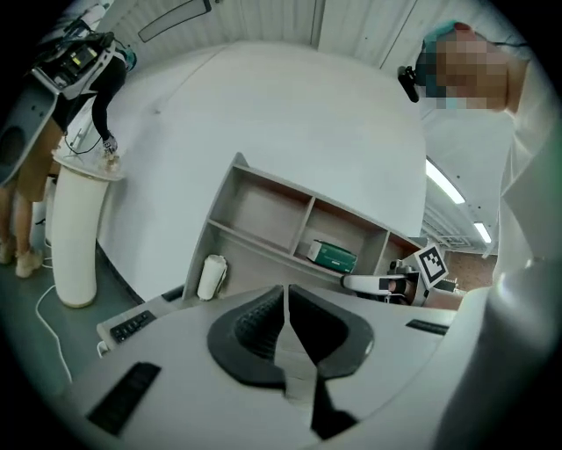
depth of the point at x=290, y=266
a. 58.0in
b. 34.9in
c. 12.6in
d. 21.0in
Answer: d
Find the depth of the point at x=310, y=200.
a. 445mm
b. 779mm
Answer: a
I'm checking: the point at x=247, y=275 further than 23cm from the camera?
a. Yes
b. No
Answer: a
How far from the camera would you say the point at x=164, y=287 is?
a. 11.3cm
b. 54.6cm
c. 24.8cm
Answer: b
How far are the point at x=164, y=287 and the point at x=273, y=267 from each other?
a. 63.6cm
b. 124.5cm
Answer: a
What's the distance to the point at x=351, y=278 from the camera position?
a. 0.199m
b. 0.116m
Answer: a
